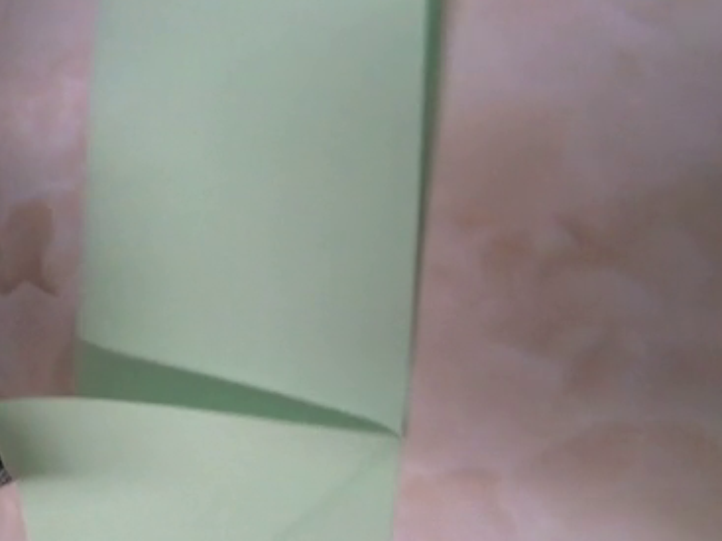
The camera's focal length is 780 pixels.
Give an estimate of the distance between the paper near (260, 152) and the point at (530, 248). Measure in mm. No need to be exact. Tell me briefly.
Looks like 65 mm.
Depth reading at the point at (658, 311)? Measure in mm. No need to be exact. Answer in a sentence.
I'd estimate 117 mm.
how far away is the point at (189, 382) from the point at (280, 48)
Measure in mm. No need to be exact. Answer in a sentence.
That's roughly 76 mm.
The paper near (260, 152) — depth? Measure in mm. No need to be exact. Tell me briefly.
Approximately 165 mm.
